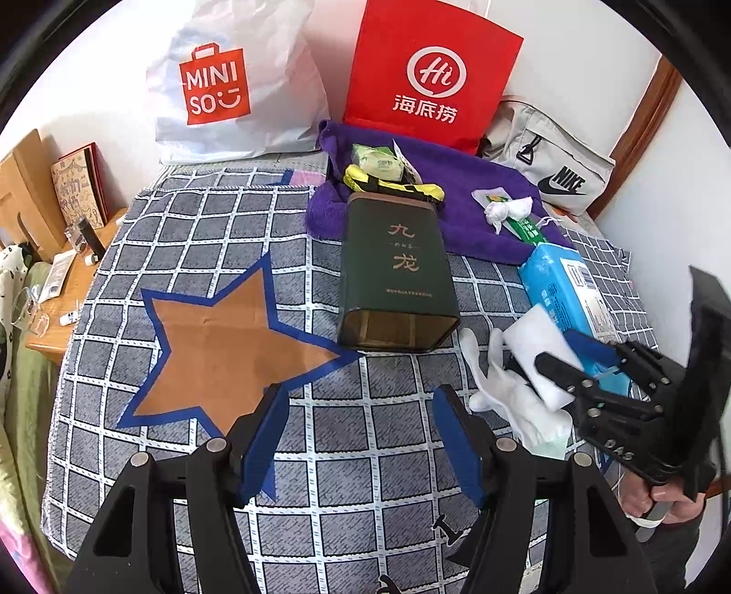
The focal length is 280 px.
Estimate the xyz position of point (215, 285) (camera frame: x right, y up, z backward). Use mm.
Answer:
(-126, 28, -220)

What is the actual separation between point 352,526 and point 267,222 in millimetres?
278

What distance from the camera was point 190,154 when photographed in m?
0.288

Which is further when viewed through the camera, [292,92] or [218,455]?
[292,92]

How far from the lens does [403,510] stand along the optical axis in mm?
162

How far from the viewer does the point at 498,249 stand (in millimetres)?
279

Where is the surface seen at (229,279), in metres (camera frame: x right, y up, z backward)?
(-0.115, 0.033, -0.226)

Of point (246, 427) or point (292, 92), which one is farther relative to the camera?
point (292, 92)

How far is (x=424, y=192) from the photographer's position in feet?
0.872

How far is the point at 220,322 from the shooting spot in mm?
205

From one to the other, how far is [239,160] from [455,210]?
298 mm

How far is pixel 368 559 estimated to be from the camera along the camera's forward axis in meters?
0.140

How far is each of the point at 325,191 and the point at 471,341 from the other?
0.190m

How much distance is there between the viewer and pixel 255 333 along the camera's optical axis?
0.207 metres

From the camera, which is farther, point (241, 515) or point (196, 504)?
point (241, 515)

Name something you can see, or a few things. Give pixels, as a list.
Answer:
- Miniso bag (229, 87)

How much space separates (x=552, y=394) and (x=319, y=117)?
1.369ft

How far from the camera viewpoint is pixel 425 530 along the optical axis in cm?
15.6
